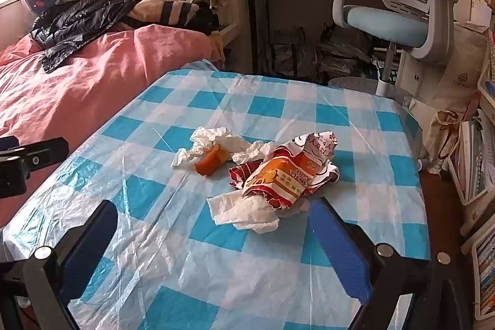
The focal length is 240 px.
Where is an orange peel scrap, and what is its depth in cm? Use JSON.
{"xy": [211, 163], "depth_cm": 28.0}
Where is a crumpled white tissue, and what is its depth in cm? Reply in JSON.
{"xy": [210, 141], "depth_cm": 30.2}
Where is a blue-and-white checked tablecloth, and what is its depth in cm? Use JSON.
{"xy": [197, 263], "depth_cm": 19.3}
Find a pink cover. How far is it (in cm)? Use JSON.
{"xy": [66, 92], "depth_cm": 40.0}
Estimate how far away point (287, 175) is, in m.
0.229
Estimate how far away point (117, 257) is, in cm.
20.1
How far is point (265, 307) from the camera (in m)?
0.152
